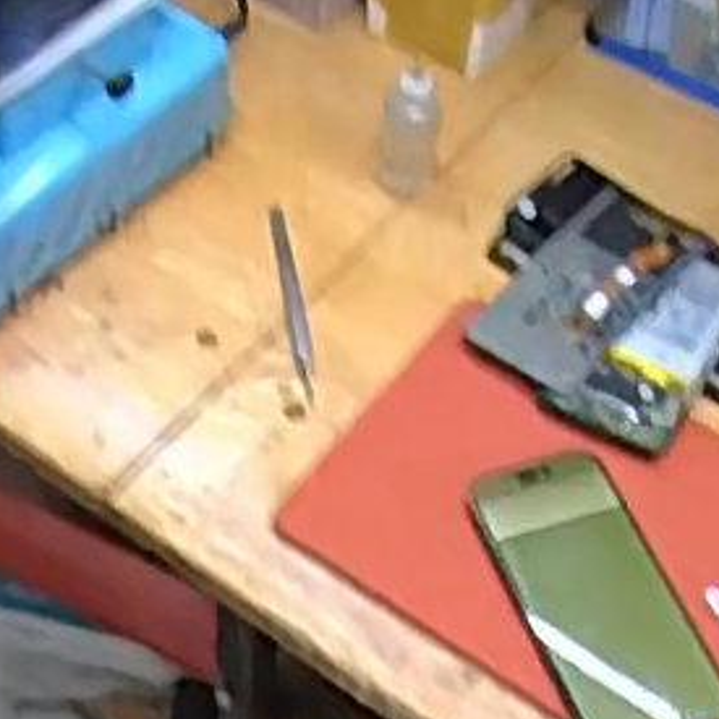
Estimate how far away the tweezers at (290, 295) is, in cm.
97.2
